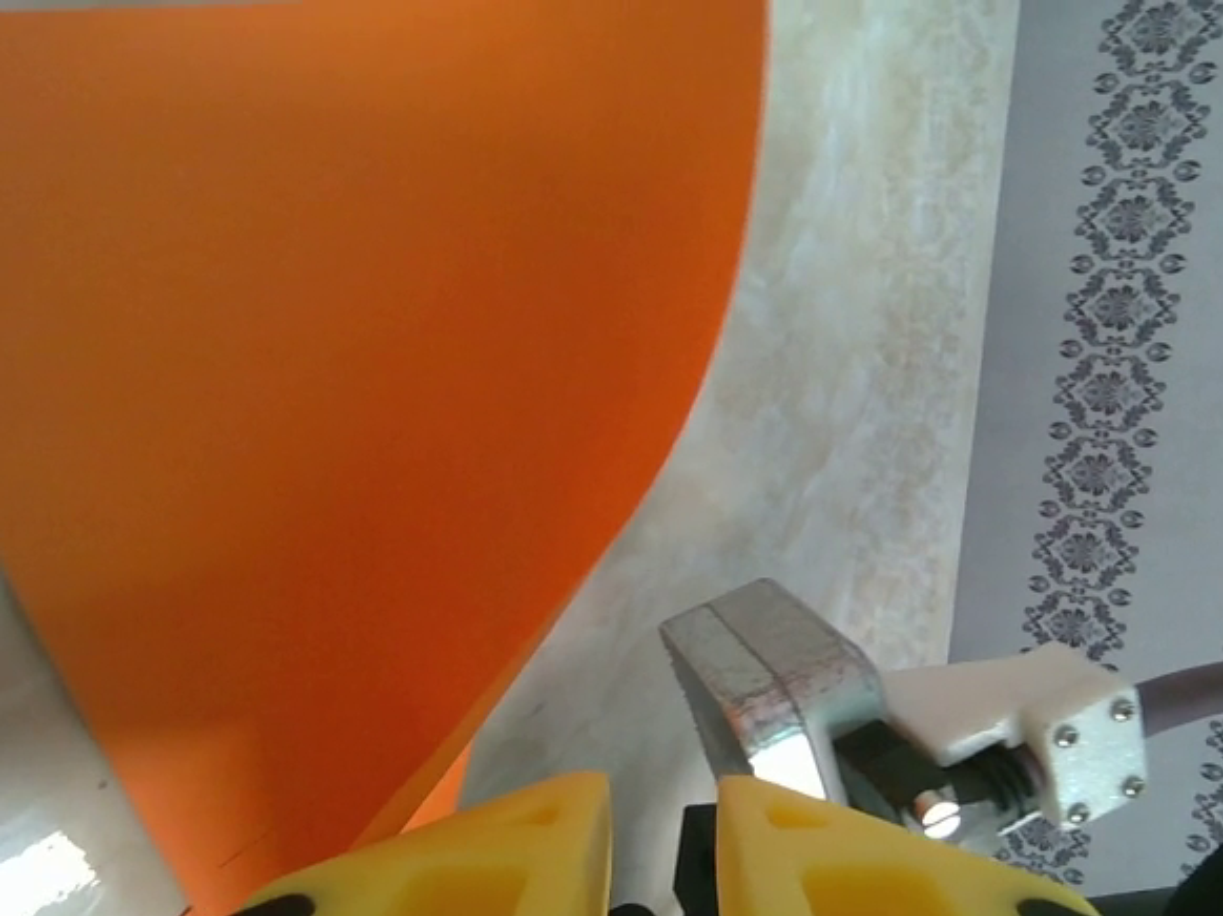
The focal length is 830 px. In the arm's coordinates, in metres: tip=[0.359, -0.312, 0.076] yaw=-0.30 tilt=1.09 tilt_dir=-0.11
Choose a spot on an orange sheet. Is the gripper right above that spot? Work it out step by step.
Orange sheet: pixel (351, 368)
Where the gripper would land: (320, 693)
Error right in the image: about 0.011 m
Error up in the image: about 0.046 m
Image right, in the arm's axes = (cos(yaw), sin(yaw)) = (cos(-0.30), sin(-0.30)) = (0.955, -0.296)
Image up, in the arm's axes = (-sin(yaw), cos(yaw)) = (0.296, 0.955)
Move = error right * image right + error up * image up = 0.011 * (0.955, -0.296) + 0.046 * (0.296, 0.955) = (0.024, 0.041) m
Goal = tip + move = (0.359, -0.312) + (0.024, 0.041) = (0.383, -0.271) m
Length of the move = sqrt(0.024^2 + 0.041^2) = 0.048 m
Lined up (within 0.02 m)? 0.048 >= 0.02, so no
